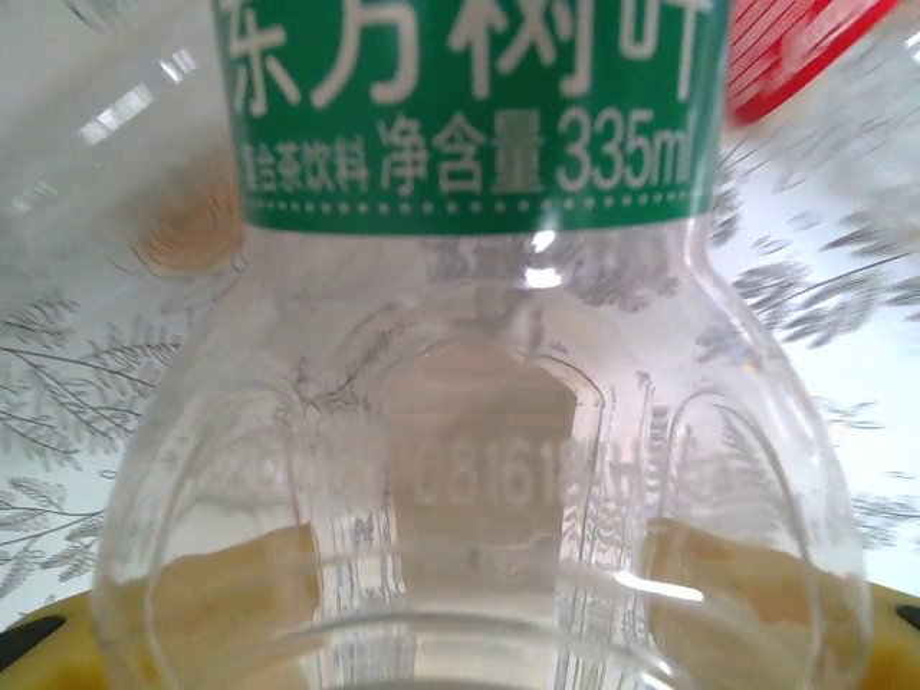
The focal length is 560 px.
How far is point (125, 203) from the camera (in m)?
0.152
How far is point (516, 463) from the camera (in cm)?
15.5
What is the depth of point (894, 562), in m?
0.155
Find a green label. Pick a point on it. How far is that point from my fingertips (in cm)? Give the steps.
Where the fingertips would meet: pixel (475, 550), depth ≈ 9.4 cm
Green label: pixel (391, 115), depth ≈ 14.2 cm
Forward = object depth - fingertip depth = 14.2 - 9.4 = 4.8 cm
Right of the fingertips ≈ -2.0 cm
Down from the fingertips ≈ -9.3 cm
Distance = √(forward² + right² + down²) = √(4.8² + (-2.0)² + (-9.3)²) = 10.7 cm
